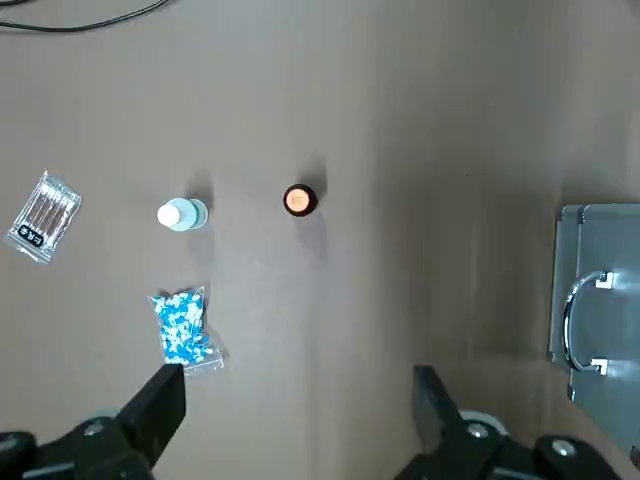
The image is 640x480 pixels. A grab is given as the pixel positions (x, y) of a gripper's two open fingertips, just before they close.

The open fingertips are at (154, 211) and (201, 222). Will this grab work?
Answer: Yes

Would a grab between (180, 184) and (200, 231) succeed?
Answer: No

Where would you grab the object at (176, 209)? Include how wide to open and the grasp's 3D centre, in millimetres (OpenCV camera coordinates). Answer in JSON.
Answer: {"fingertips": [[166, 191], [190, 236]], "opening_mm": 70, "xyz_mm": [-197, -43, 534]}

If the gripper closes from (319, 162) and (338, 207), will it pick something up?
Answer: No

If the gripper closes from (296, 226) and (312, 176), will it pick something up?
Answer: Yes

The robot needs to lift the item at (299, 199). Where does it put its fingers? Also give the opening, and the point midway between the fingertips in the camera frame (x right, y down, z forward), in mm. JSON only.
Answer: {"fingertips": [[296, 222], [303, 179]], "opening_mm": 60, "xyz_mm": [-30, -62, 538]}

